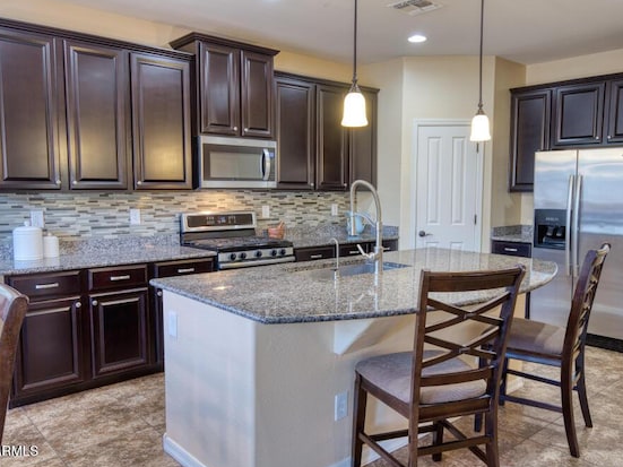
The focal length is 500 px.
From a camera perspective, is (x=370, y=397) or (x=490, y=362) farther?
(x=370, y=397)

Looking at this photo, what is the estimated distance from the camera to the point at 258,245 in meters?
4.02

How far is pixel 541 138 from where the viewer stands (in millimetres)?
4943

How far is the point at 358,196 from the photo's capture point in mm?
5521

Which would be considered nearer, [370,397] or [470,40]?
[370,397]

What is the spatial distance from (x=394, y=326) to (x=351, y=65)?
3.86 meters

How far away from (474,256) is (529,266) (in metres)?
0.42

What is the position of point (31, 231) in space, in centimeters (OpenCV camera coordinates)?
(-183, -1, 329)

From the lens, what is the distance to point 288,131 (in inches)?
182

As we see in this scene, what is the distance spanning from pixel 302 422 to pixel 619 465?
159 cm

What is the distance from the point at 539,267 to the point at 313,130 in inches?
101

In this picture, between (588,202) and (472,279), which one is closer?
(472,279)

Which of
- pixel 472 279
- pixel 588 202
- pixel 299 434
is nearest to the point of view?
pixel 472 279

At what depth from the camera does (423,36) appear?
4313mm

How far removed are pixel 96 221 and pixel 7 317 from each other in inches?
108

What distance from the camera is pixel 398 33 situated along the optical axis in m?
4.23

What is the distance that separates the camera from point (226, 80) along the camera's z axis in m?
3.99

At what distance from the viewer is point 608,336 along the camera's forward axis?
13.8 feet

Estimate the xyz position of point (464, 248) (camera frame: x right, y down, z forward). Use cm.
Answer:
(156, 15, 512)

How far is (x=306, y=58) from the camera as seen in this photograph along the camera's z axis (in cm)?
503

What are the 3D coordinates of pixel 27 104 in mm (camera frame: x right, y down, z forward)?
(-1784, -810, 3176)

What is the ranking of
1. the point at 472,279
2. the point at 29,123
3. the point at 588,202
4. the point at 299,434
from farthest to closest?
the point at 588,202 → the point at 29,123 → the point at 299,434 → the point at 472,279

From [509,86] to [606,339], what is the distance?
2.60 meters
